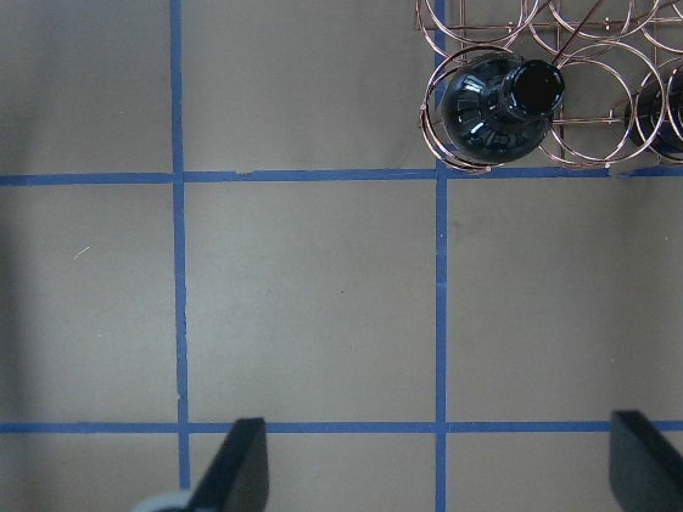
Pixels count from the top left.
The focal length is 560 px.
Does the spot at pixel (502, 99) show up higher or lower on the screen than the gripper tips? higher
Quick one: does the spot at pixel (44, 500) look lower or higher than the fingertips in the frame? lower
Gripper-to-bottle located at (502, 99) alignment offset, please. right 0.042 meters; up 0.107 meters
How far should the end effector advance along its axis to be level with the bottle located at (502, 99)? roughly 0.132 meters
